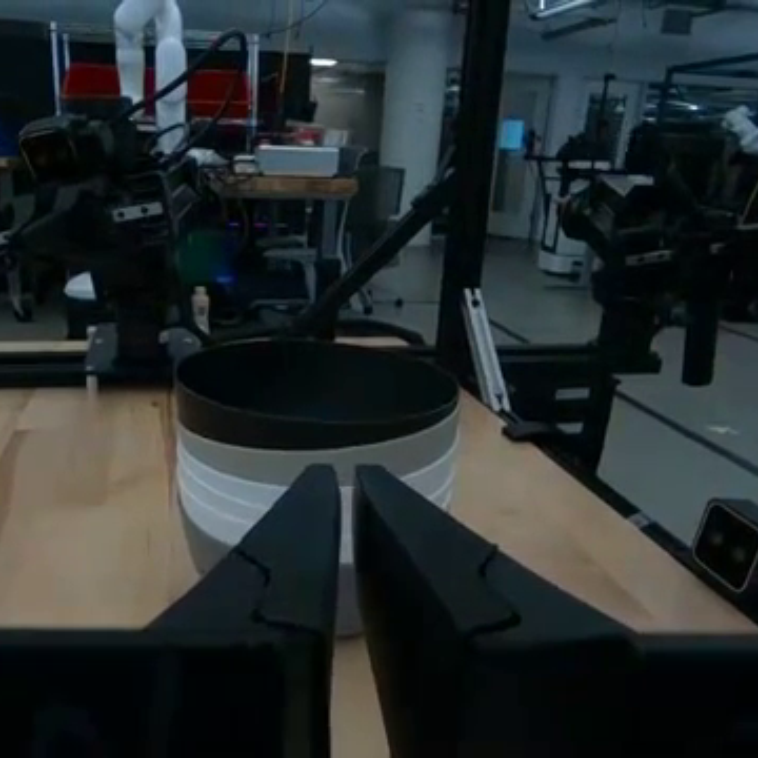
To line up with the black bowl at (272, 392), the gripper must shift left.
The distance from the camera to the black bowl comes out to 0.439 meters.
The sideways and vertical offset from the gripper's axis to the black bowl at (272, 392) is 0.024 meters left and 0.099 meters down.
